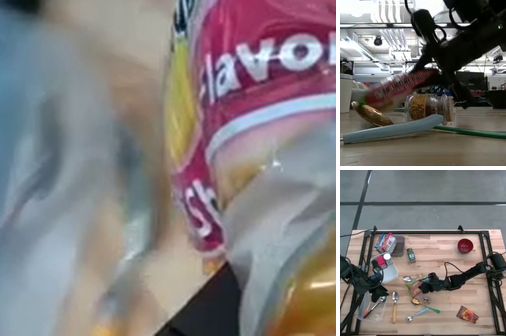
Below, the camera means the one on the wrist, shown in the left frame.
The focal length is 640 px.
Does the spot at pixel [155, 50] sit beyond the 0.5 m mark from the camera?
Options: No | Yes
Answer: No
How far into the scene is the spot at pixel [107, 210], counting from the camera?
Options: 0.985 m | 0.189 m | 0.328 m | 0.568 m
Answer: 0.328 m
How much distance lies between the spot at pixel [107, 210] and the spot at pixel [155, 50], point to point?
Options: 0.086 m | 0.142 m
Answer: 0.086 m
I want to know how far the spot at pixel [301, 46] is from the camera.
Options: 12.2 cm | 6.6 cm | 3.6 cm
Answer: 6.6 cm
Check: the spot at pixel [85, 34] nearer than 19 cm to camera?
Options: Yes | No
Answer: No
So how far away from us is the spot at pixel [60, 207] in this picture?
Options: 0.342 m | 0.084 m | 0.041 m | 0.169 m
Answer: 0.342 m
